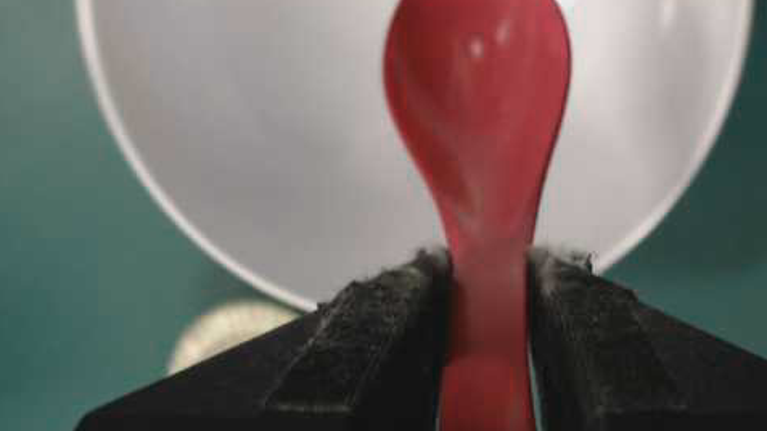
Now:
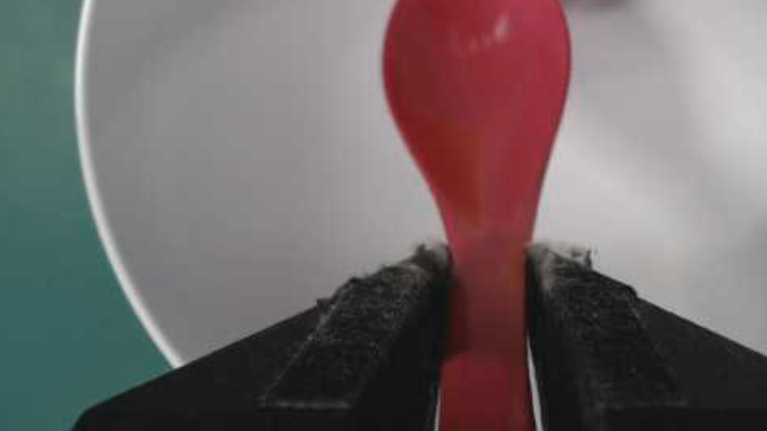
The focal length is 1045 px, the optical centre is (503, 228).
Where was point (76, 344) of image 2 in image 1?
[90, 145]
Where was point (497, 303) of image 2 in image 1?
moved
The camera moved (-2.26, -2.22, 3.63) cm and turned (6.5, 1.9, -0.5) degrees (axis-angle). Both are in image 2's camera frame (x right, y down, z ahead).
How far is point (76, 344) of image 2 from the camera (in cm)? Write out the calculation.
Same point in image 1: (90, 145)
Lens distortion: small
Without the rotation = (90, 145) rotated by (-6.5, -1.9, 0.5) degrees = (51, 260)
Parallax in y = 260 − 344 = -84 px
Pixels from centre = 260 − 228 = 32 px
Depth = (focal length × move down − pixels from centre × move ahead) ÷ parallax = (1045 × (-2.22) − 32 × 3.63) ÷ (-84) = (-2319.9 − 116.16) ÷ (-84) = -2436.06 ÷ (-84) = 29.0 cm
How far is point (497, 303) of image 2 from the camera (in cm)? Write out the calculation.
Same point in image 1: it moved, so can't triangulate
Depth by eye ≈ 15.9 cm
